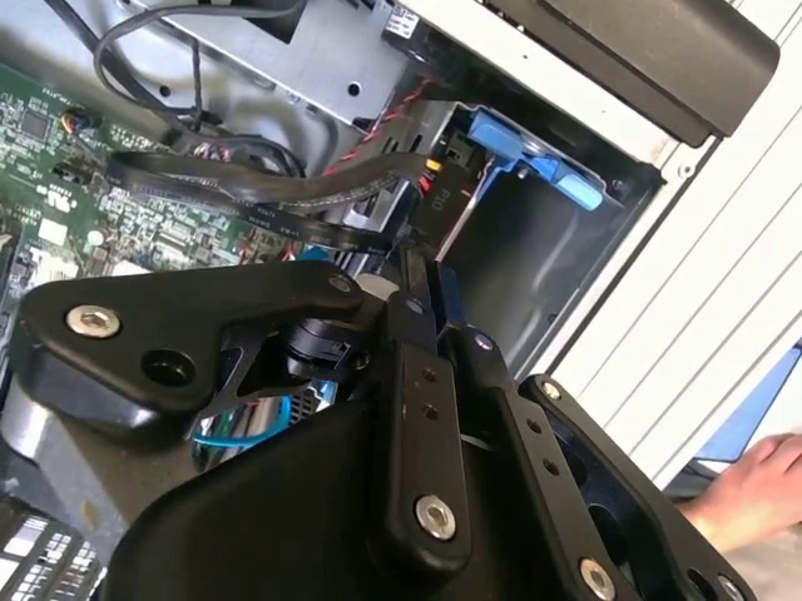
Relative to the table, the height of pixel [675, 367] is 0.000 metres.
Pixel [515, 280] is 0.110 metres above the table.
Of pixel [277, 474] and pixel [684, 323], pixel [277, 474] is higher.
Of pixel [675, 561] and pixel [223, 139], pixel [223, 139] is lower.
